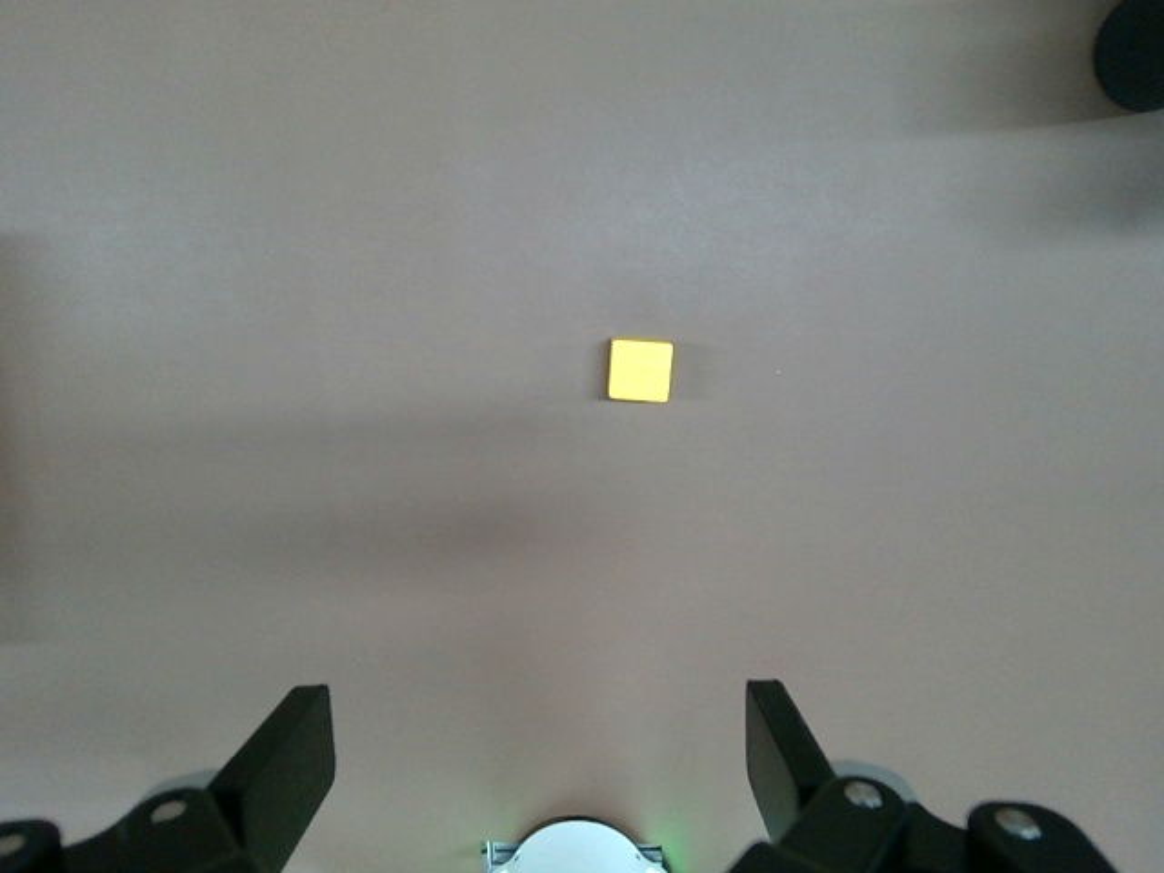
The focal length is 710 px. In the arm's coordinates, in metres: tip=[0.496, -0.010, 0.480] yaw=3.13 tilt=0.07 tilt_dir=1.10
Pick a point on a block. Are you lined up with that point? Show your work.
Block: at (641, 373)
Where the gripper would land: (586, 407)
Gap right in the picture ≈ 0.047 m
Gap up in the picture ≈ 0.035 m
Picture right, in the arm's axes = (cos(yaw), sin(yaw)) = (cos(3.13), sin(3.13)) = (-1.000, 0.012)
Picture up, in the arm's axes = (-sin(yaw), cos(yaw)) = (-0.012, -1.000)
Move = gap right × picture right + gap up × picture up = 0.047 × (-1.000, 0.012) + 0.035 × (-0.012, -1.000) = (-0.047, -0.034) m
Goal = tip + move = (0.496, -0.010) + (-0.047, -0.034) = (0.449, -0.044) m
Distance to move = √((-0.047)² + (-0.034)²) = 0.058 m
Lined up (within 0.02 m)? 0.058 ≥ 0.02, so no
